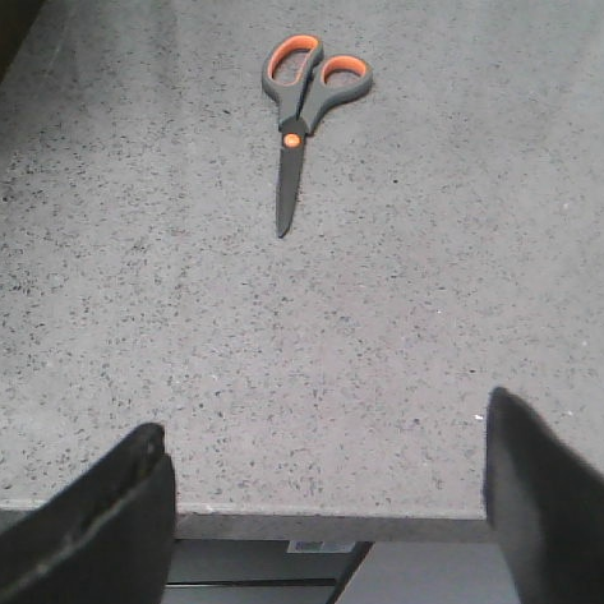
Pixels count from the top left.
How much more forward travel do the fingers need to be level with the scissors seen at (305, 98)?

About 0.363 metres, forward only.

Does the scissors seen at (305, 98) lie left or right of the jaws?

Left, judging by the image.

